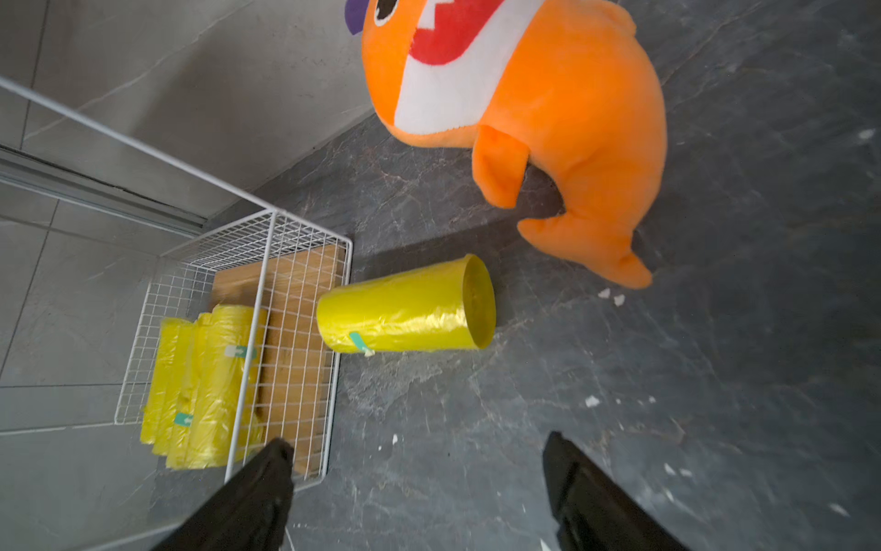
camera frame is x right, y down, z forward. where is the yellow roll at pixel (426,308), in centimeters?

(0.1, 1.8, 18.2)

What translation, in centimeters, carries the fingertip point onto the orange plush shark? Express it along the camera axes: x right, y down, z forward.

(5.0, -14.0, 5.6)

